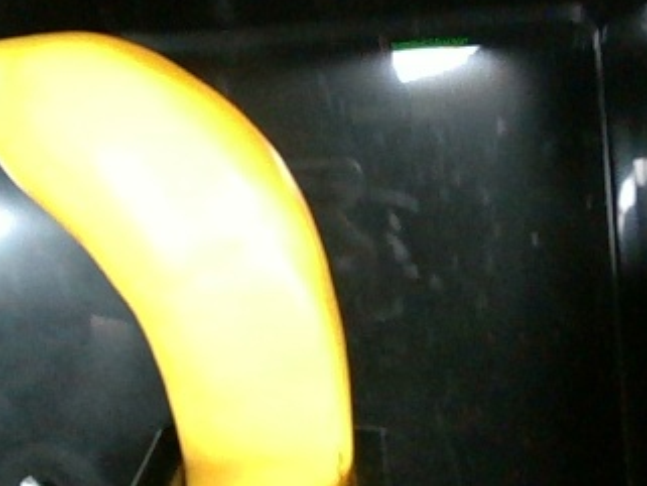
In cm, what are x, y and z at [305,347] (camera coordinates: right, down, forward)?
(-0.3, 1.8, 13.6)

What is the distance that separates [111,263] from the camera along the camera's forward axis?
0.450ft

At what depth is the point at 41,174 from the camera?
13.6cm

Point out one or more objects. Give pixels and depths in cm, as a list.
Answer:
- banana [204, 321]: 13.4 cm

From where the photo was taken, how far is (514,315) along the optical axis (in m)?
0.20

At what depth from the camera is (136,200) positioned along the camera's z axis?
132 millimetres

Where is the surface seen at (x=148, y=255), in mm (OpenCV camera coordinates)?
(-30, 2, 133)

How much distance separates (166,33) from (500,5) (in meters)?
0.08

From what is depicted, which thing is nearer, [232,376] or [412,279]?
[232,376]

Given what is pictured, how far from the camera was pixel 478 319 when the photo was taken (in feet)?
0.65

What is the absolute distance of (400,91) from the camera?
19.2cm

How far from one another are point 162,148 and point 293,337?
0.129 ft

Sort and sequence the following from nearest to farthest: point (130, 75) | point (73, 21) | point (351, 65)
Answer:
point (130, 75), point (73, 21), point (351, 65)

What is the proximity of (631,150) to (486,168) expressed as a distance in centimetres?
3.5

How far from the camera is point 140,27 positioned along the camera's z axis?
18.0 cm

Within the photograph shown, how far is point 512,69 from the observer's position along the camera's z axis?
0.634ft

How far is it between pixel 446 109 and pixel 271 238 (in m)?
0.08

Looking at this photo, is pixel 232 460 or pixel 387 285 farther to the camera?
pixel 387 285
